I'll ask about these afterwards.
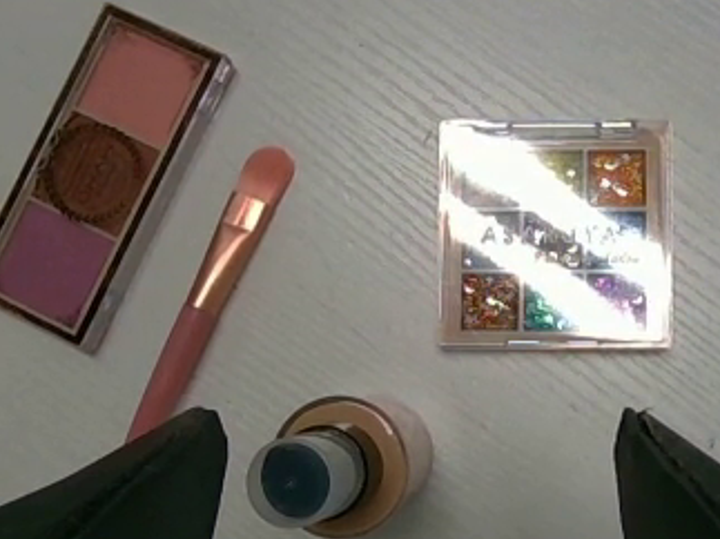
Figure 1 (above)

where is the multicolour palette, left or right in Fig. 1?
Right
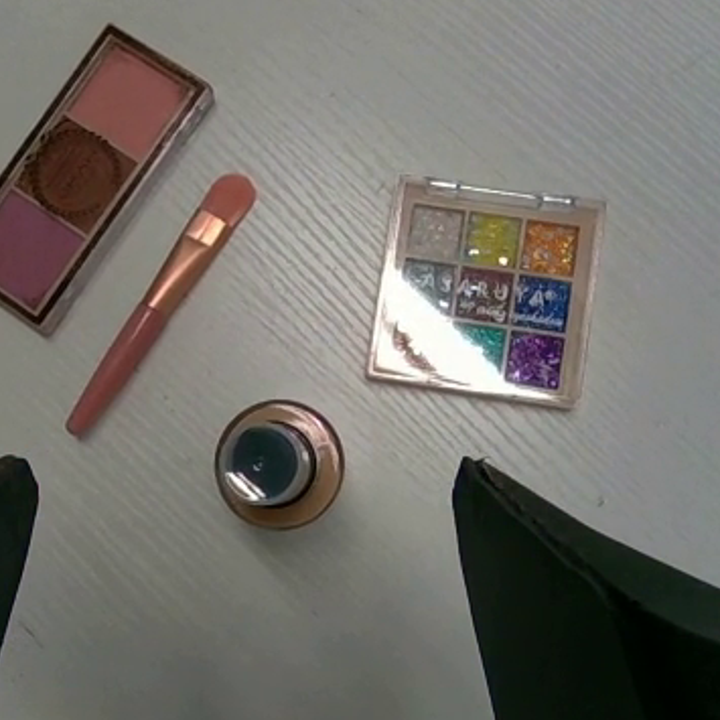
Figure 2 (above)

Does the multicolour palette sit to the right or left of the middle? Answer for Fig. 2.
Right
